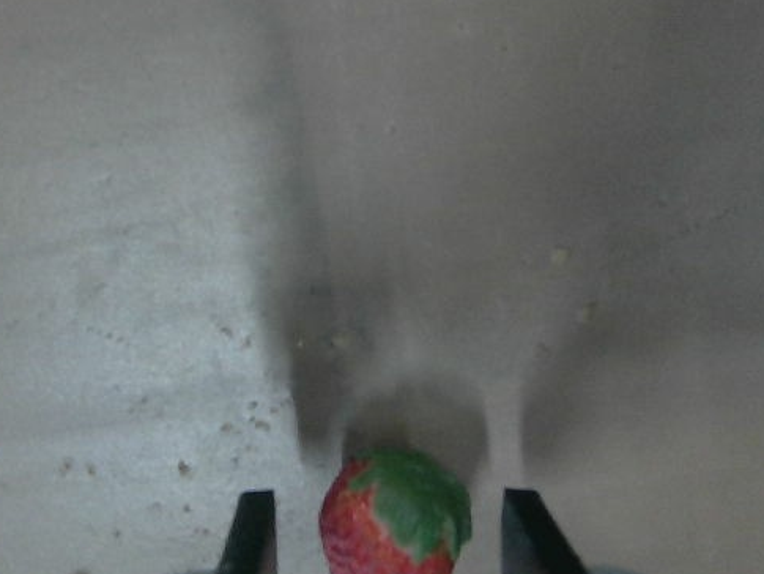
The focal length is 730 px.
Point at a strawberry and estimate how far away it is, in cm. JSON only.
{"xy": [396, 513], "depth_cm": 15.0}
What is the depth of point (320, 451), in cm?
17.0
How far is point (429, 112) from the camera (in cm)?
14.9
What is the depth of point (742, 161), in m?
0.148
